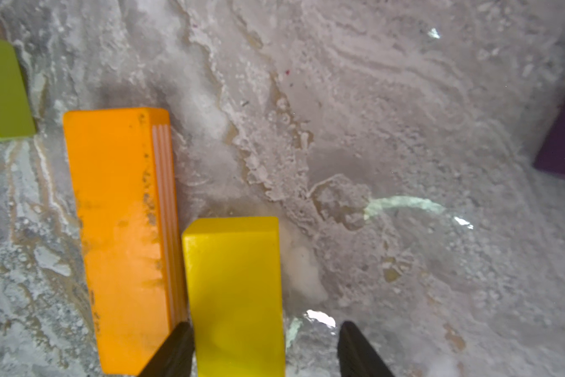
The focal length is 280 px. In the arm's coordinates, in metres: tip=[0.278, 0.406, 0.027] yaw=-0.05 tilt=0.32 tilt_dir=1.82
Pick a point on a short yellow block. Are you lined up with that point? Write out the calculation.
Short yellow block: pixel (233, 302)
Spot straight below the gripper: (263, 339)
Error right in the picture ≈ -0.010 m
Error up in the picture ≈ 0.014 m
Picture right, in the arm's axes = (cos(yaw), sin(yaw)) = (cos(-0.05), sin(-0.05)) = (0.999, -0.050)
Picture up, in the arm's axes = (-sin(yaw), cos(yaw)) = (0.050, 0.999)
Move = error right * picture right + error up * picture up = -0.010 * (0.999, -0.050) + 0.014 * (0.050, 0.999) = (-0.009, 0.014) m
New position = tip + move = (0.278, 0.406) + (-0.009, 0.014) = (0.269, 0.420) m
Length of the move = sqrt((-0.009)^2 + 0.014^2) = 0.017 m
Lined up (within 0.02 m)? 0.017 < 0.02, so yes
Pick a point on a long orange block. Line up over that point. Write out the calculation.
Long orange block: pixel (120, 236)
Spot straight below the gripper: (263, 339)
Error right in the picture ≈ -0.047 m
Error up in the picture ≈ 0.033 m
Picture right, in the arm's axes = (cos(yaw), sin(yaw)) = (cos(-0.05), sin(-0.05)) = (0.999, -0.050)
Picture up, in the arm's axes = (-sin(yaw), cos(yaw)) = (0.050, 0.999)
Move = error right * picture right + error up * picture up = -0.047 * (0.999, -0.050) + 0.033 * (0.050, 0.999) = (-0.045, 0.035) m
New position = tip + move = (0.278, 0.406) + (-0.045, 0.035) = (0.233, 0.441) m
Length of the move = sqrt((-0.045)^2 + 0.035^2) = 0.057 m
Already lined up (within 0.02 m)? 0.057 >= 0.02, so no
